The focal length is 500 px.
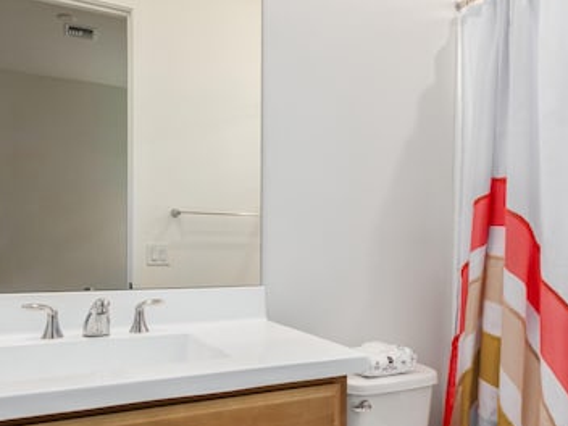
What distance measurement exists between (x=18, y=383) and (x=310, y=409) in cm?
49

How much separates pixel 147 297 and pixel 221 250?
0.25 m

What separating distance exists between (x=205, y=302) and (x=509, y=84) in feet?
3.78

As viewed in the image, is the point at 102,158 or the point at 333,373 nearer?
the point at 333,373

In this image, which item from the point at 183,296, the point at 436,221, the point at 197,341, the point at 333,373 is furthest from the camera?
the point at 436,221

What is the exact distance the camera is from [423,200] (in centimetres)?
180

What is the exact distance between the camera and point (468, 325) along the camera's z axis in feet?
5.14

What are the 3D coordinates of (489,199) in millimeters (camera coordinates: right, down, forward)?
(667, -41, 1602)

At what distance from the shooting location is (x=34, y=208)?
4.15 ft

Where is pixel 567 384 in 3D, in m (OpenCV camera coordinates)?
(0.76, 0.46, 1.29)

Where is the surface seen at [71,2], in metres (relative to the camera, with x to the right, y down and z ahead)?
(-0.55, -0.54, 1.35)

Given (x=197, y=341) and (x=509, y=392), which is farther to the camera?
(x=509, y=392)

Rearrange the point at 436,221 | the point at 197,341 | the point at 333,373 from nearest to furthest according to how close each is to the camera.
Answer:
the point at 333,373
the point at 197,341
the point at 436,221

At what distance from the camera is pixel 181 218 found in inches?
56.1

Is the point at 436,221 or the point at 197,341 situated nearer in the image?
the point at 197,341

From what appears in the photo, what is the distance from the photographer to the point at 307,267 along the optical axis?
61.9 inches

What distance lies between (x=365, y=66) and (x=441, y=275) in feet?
2.58

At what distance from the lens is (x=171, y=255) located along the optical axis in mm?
1398

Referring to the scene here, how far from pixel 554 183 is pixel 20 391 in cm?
135

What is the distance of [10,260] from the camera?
4.04 feet

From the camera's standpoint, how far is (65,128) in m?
1.31

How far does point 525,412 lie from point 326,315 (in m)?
0.65

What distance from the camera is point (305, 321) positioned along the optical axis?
1562mm
